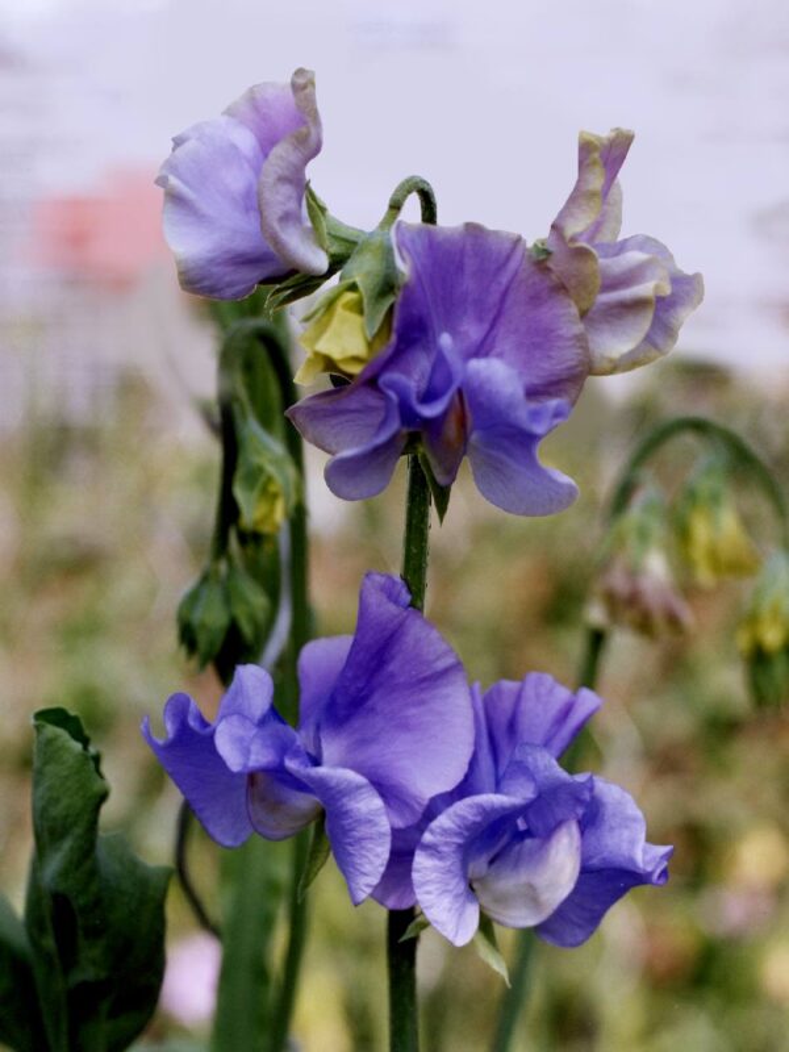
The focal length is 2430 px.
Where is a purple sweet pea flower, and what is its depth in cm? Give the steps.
Pixel: (335, 742)
Edges: (191, 805), (464, 676)
Span in the image = sqrt((464 - 191)^2 + (805 - 676)^2) = 302 px
Actual span: about 5.5 cm
Distance from the camera = focal length * actual span / span in the image = 2430 * 5.5 / 302 = 44.3 cm
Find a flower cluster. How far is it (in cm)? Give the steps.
Pixel: (428, 303)
Edges: (159, 180), (637, 366)
Span in the image = sqrt((637 - 159)^2 + (366 - 180)^2) = 513 px
Actual span: about 9.2 cm
Distance from the camera = focal length * actual span / span in the image = 2430 * 9.2 / 513 = 43.6 cm
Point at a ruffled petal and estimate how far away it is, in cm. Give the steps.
Pixel: (400, 705)
Edges: (384, 576), (410, 823)
Span in the image = sqrt((410 - 384)^2 + (823 - 576)^2) = 248 px
Actual span: about 4.5 cm
Distance from the camera = focal length * actual span / span in the image = 2430 * 4.5 / 248 = 44.1 cm
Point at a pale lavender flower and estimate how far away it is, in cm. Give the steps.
Pixel: (243, 191)
Edges: (209, 296), (296, 70)
Span in the image = sqrt((296 - 209)^2 + (296 - 70)^2) = 242 px
Actual span: about 4.5 cm
Distance from the camera = focal length * actual span / span in the image = 2430 * 4.5 / 242 = 45.2 cm
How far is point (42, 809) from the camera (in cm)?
53.0
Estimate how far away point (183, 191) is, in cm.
45.0
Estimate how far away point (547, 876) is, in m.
0.445
